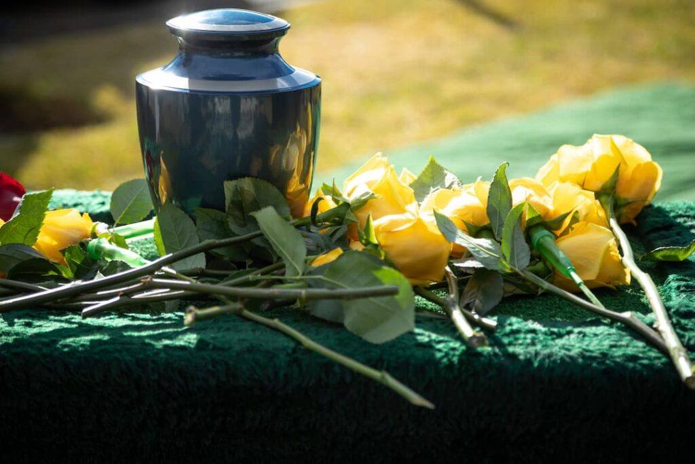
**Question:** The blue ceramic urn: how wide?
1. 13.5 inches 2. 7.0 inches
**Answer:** 2

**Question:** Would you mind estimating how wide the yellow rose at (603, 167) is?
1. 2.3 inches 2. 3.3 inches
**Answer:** 2

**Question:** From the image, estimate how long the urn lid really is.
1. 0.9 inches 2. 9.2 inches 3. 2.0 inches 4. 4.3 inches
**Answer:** 4

